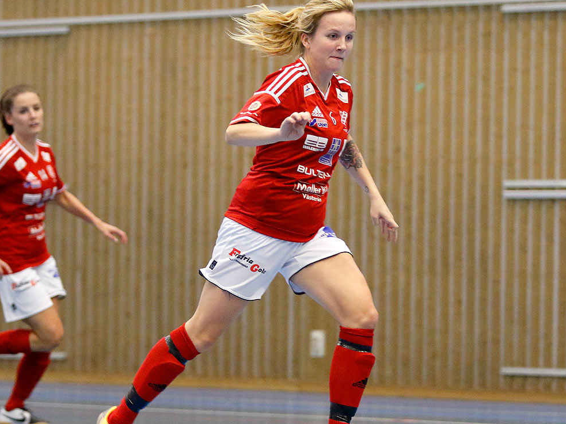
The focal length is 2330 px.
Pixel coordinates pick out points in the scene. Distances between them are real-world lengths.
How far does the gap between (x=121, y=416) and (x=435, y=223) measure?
11.7 metres

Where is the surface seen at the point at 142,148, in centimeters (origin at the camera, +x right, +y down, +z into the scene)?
(-135, -61, 2245)

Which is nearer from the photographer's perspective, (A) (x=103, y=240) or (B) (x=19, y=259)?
(B) (x=19, y=259)

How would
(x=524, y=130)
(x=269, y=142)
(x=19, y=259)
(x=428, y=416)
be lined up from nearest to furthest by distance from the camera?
(x=269, y=142), (x=19, y=259), (x=428, y=416), (x=524, y=130)

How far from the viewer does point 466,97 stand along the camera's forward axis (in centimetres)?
2043

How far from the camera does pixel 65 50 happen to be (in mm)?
23115

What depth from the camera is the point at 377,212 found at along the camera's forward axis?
30.9ft

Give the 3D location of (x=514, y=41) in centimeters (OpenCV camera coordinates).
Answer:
(200, -148, 2017)

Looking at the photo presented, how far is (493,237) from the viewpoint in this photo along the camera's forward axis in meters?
20.1

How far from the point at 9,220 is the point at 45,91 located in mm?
9694

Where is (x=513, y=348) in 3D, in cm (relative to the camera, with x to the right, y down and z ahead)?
(198, 118, 1999)

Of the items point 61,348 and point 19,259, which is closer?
point 19,259

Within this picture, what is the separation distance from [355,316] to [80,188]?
46.9ft

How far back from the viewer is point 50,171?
44.6 ft

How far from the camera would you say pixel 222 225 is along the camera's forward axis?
904 centimetres

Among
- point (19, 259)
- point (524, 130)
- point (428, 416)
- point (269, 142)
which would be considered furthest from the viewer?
point (524, 130)

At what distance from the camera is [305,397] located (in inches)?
768

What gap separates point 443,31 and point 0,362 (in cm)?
587

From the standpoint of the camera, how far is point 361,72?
69.2ft

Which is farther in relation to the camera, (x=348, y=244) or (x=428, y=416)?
(x=348, y=244)

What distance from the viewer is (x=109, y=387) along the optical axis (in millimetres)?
21294

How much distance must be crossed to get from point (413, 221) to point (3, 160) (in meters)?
7.78

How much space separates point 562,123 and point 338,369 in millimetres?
11289
